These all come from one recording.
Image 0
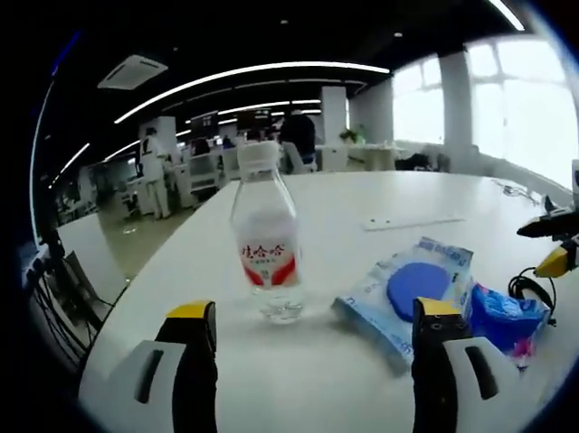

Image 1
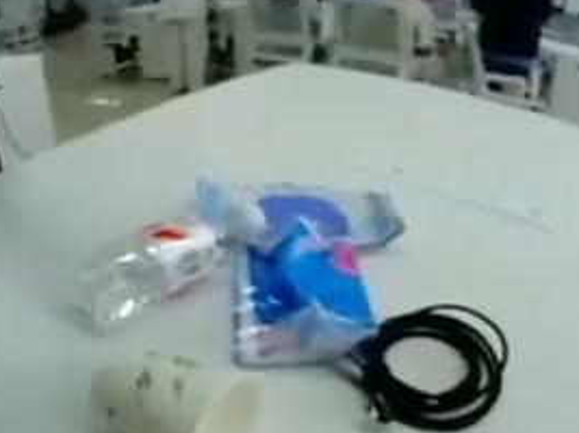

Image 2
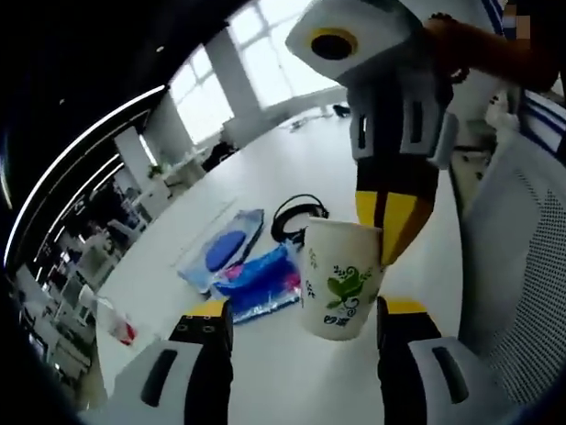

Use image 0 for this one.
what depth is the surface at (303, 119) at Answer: The surface at (303, 119) lies at roughly 2.21 metres from the camera.
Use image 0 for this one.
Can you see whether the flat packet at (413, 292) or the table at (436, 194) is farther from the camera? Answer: Comparing how far the flat packet at (413, 292) and the table at (436, 194) are from the camera, the farther is the table.
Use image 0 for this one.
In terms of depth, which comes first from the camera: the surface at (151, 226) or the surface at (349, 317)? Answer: Comparing how far the surface at (151, 226) and the surface at (349, 317) are from the camera, the nearer is the surface at (349, 317).
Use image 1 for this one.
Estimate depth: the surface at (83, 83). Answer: Measured from the camera, the surface at (83, 83) is 4.26 metres away.
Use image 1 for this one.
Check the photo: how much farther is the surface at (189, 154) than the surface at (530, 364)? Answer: Along the optical axis, the surface at (189, 154) is offset behind the surface at (530, 364) by 0.33 metres.
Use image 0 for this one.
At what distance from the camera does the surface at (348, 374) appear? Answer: Judging by eye, the surface at (348, 374) is 0.12 metres from the camera.
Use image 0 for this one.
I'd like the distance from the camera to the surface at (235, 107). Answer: The surface at (235, 107) sits 4.65 metres from the camera.
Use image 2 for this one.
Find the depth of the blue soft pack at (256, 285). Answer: The estimated depth of the blue soft pack at (256, 285) from the camera is 0.26 metres.
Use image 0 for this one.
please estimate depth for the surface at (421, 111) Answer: The camera sees the surface at (421, 111) at a depth of 2.70 metres.
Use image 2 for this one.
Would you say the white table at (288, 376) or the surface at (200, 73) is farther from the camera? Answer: Between the white table at (288, 376) and the surface at (200, 73), the more distant from the lens is the surface at (200, 73).
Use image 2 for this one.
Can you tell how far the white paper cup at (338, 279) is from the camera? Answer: The camera is separated from the white paper cup at (338, 279) by 0.11 metres.
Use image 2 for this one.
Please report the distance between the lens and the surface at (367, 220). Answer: The surface at (367, 220) sits 0.12 metres from the camera.
